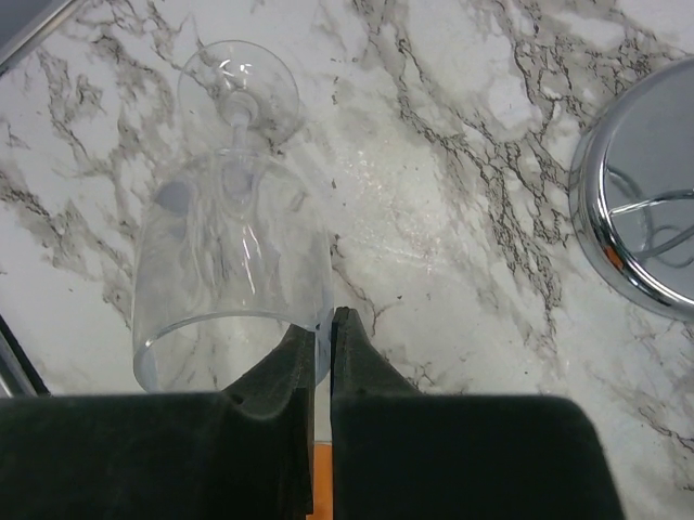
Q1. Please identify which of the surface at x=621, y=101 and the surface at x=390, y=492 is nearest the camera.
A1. The surface at x=390, y=492

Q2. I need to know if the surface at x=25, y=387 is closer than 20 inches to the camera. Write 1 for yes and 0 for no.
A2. 1

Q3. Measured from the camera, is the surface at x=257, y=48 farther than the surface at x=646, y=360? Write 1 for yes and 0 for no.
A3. 1

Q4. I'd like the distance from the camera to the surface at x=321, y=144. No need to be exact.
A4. Roughly 11 inches

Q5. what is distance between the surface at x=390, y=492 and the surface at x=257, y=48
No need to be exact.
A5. Roughly 12 inches

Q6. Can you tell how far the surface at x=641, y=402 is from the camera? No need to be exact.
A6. Roughly 9 inches

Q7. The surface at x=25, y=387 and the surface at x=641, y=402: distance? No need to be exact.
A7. Roughly 15 inches

